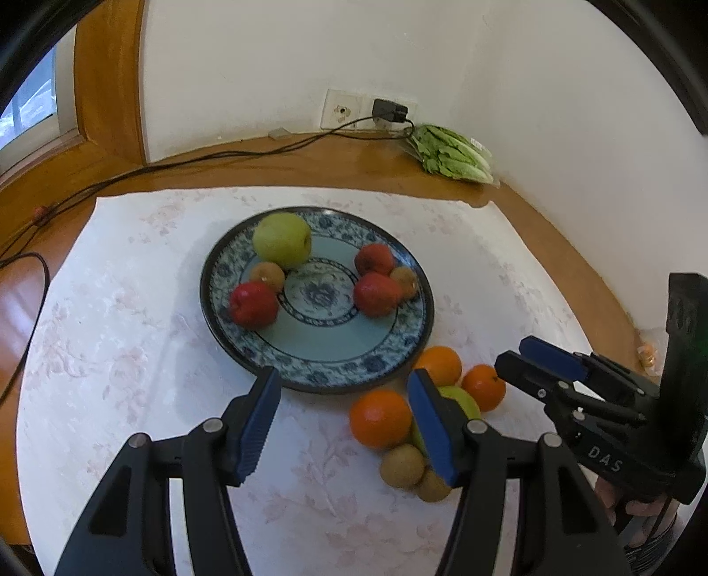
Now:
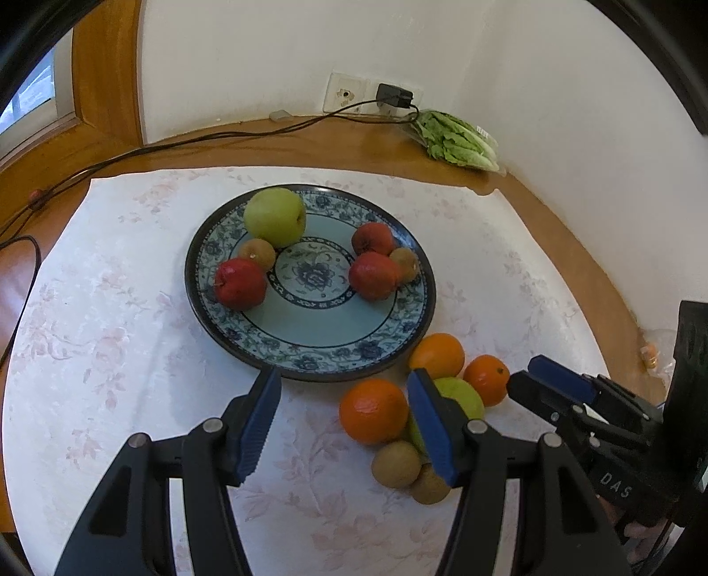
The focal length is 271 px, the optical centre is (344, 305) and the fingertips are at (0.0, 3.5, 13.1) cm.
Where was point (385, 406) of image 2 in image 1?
[390, 414]
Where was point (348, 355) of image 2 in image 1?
[355, 368]
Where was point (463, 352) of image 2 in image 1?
[460, 362]
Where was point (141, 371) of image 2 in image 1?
[161, 388]
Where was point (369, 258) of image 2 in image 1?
[372, 278]
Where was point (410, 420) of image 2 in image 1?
[413, 424]
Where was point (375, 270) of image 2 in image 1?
[377, 290]
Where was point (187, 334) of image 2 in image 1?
[204, 353]
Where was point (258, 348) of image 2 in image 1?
[272, 365]
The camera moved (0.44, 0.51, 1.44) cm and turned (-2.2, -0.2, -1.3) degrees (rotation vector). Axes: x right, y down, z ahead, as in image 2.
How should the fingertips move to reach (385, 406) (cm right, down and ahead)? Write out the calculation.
Match in image 1: (390, 414)
Lens distortion: small
With the camera's turn undone = (390, 414) rotated by (2.2, 0.2, 1.3) degrees = (388, 403)
Disparity in x = 388 − 385 = 3 px, too small to triangulate
Depth by eye ≈ 12.1 cm
Right of the camera ≈ 2.0 cm
Down from the camera ≈ 4.8 cm
From the fingertips = (right, down, depth) − fingertips = (2.0, 4.8, 12.1) − (0.0, 3.5, 13.1) = (2.0, 1.3, -1.0) cm
Between the fingers? maybe
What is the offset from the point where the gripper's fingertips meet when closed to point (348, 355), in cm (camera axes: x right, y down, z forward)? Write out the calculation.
Match in image 1: (355, 368)
Lens distortion: small
With the camera's turn undone = (355, 368) rotated by (2.2, 0.2, 1.3) degrees = (355, 357)
Disparity in x = 355 − 348 = 7 px, too small to triangulate
Depth by eye ≈ 15.7 cm
Right of the camera = (x − centre x) × depth / focal length = (348 − 344) × 15.7 / 271 = 0.2 cm
Down from the camera = (y − centre y) × depth / focal length = (355 − 305) × 15.7 / 271 = 2.9 cm
From the fingertips = (right, down, depth) − fingertips = (0.2, 2.9, 15.7) − (0.0, 3.5, 13.1) = (0.2, -0.6, 2.6) cm
Between the fingers? no
